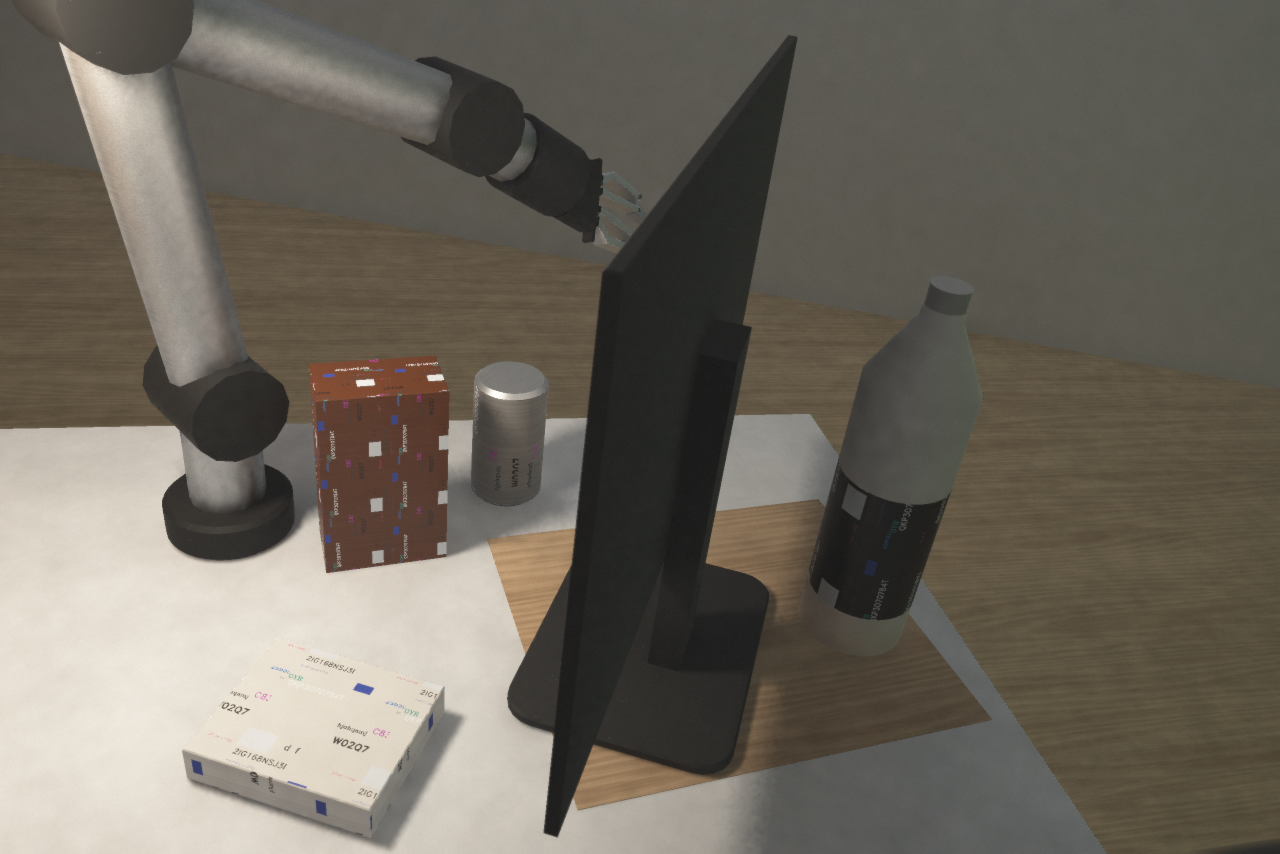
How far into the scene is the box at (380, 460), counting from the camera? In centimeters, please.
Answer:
78.8 centimeters
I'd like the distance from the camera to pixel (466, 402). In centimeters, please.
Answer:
260.1 centimeters
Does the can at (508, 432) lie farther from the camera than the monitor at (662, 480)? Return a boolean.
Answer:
True
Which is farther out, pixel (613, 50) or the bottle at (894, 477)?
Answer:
Pixel (613, 50)
